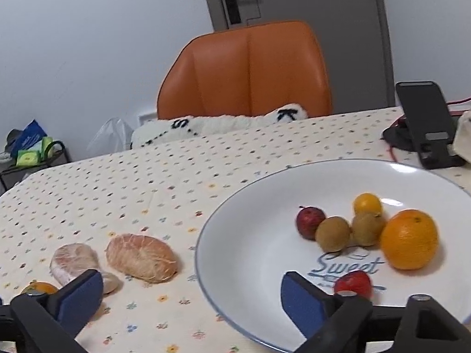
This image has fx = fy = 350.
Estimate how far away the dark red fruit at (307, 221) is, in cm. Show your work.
Real size: about 2.4 cm
Edge pixels: (300, 236), (315, 207)
Apparent size = sqrt((315 - 300)^2 + (236 - 207)^2) = 33 px
Depth = focal length * real size / apparent size = 350 * 2.4 / 33 = 25.5 cm
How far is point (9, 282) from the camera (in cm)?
30.8
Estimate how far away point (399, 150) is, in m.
0.357
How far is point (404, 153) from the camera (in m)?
0.347
